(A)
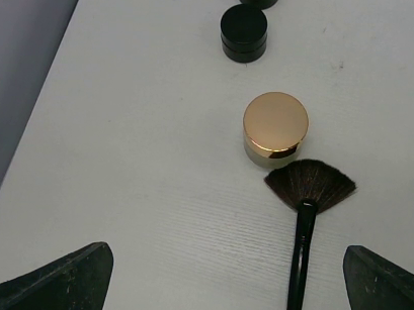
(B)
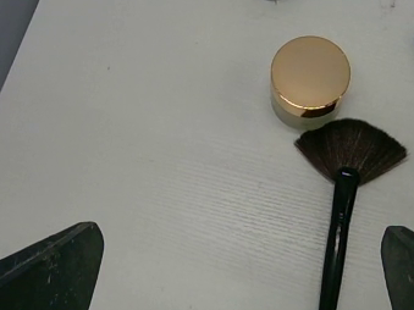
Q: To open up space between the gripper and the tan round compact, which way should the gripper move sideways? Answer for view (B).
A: left
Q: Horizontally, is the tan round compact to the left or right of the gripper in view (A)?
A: right
